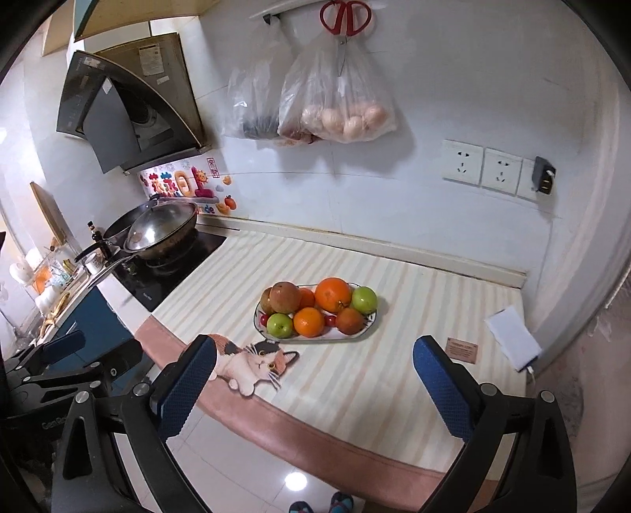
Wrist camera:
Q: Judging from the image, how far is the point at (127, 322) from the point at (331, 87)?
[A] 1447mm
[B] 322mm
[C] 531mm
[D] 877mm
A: D
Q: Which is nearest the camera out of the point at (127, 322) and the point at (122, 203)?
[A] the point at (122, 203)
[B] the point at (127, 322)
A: B
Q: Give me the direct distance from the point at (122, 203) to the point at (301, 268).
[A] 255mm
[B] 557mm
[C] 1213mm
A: C
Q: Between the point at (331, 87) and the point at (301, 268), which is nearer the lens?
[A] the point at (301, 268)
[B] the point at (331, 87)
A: B
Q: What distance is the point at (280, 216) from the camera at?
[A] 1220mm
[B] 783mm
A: B
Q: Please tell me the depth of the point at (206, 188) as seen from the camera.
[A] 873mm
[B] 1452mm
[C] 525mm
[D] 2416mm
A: A
